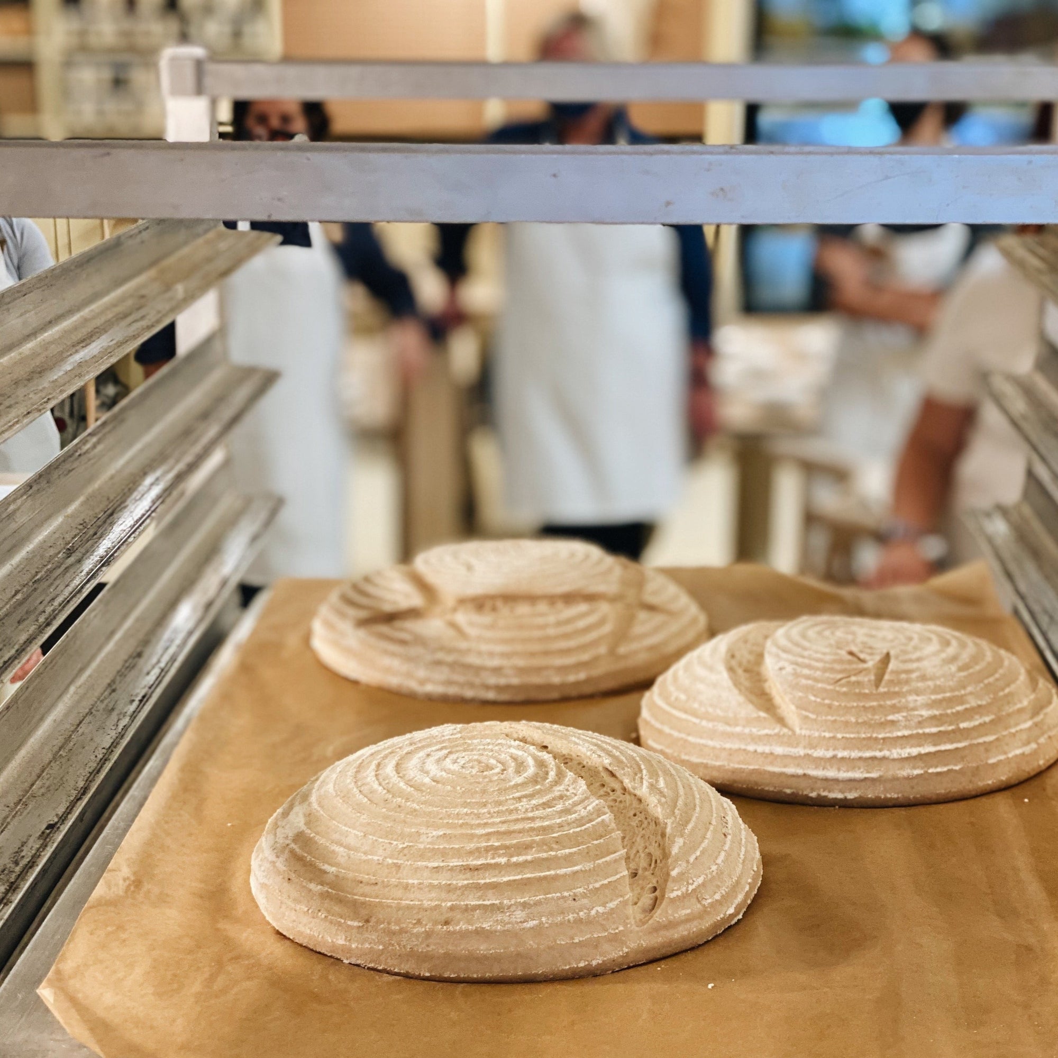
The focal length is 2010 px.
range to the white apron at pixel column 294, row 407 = 16.1 ft
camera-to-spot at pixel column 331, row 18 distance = 21.7 ft
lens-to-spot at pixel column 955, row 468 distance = 14.9 ft
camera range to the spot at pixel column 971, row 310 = 14.2 ft
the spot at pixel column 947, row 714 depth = 9.7 ft
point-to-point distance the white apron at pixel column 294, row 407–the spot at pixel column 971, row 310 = 5.4 ft
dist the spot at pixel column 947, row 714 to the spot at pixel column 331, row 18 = 14.2 ft
